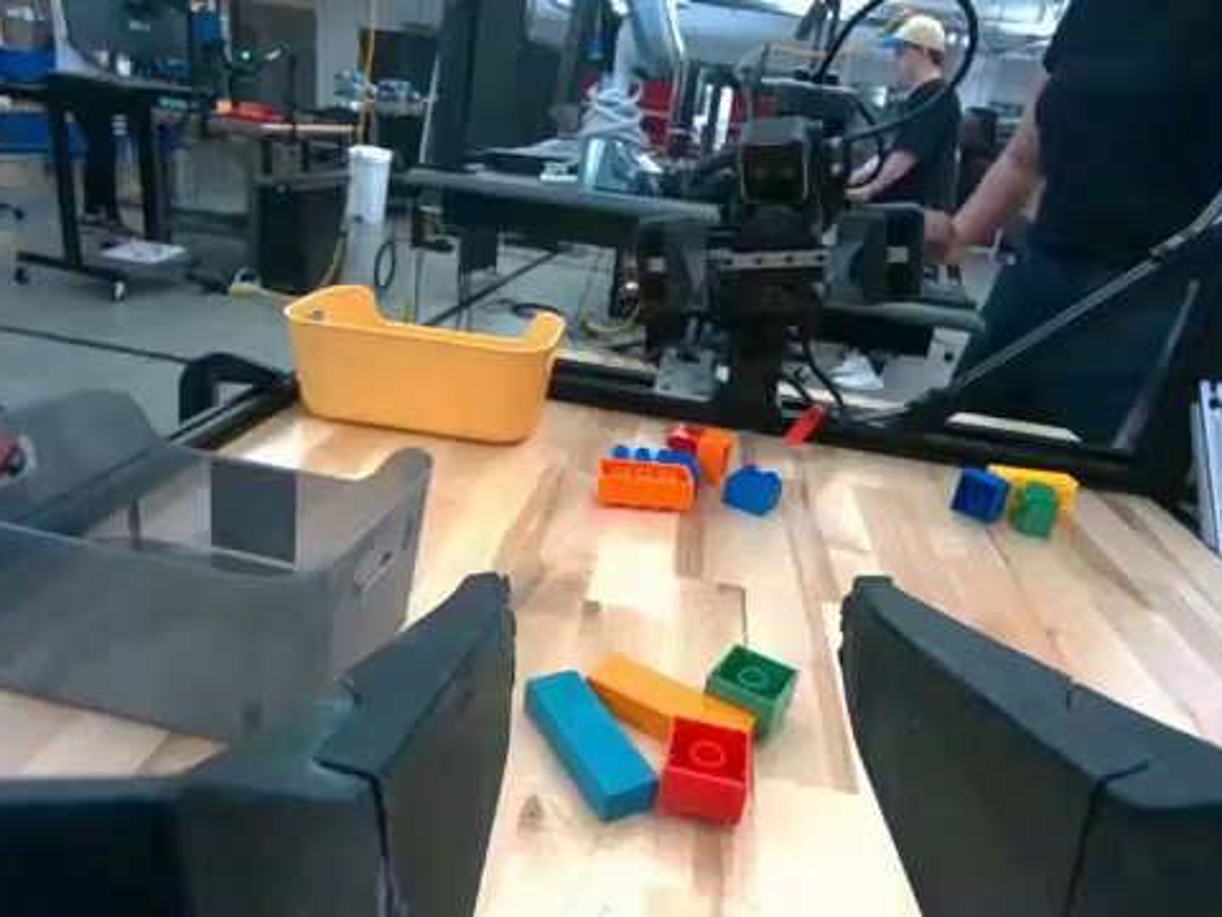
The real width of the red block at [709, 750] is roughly 32 millimetres.
